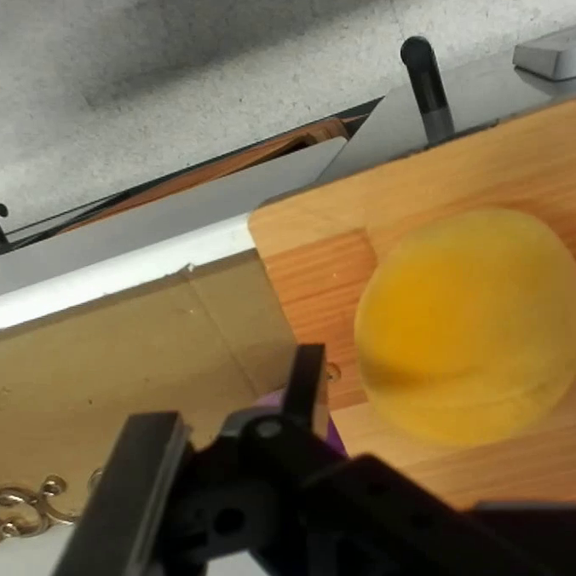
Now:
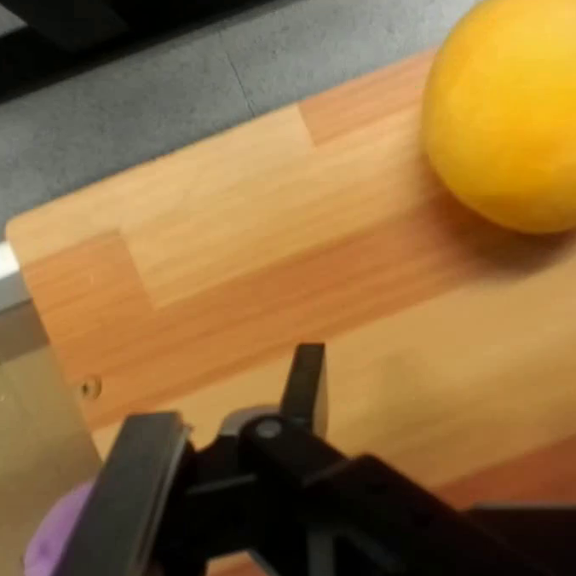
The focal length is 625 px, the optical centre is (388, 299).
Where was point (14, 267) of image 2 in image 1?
[251, 247]
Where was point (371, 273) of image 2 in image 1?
out of view
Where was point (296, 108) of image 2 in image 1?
[570, 111]
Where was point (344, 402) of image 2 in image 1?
[572, 404]
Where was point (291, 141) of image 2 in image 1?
[560, 149]
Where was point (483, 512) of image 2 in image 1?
on the gripper
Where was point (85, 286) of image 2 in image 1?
[327, 282]
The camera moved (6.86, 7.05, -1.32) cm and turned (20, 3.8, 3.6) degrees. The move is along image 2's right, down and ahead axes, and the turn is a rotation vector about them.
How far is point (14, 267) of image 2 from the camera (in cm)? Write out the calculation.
Match in image 1: (251, 247)
Lens distortion: small
Corrected for the turn = (251, 247) rotated by (-20, -3.8, -3.6) degrees = (205, 481)
Parallax in y = 481 − 267 = 214 px
Pixels from centre = 481 − 299 = 182 px
Depth = (focal length × move down − pixels from centre × move ahead) / parallax = (625 × 7.05 − 182 × (-1.32)) / 214 = (4406.25 − (-240.24)) / 214 = 4646.49 / 214 = 21.7 cm
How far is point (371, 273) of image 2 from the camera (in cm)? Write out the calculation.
Match in image 1: out of view, so can't triangulate
Estimated depth ≈ 20.5 cm
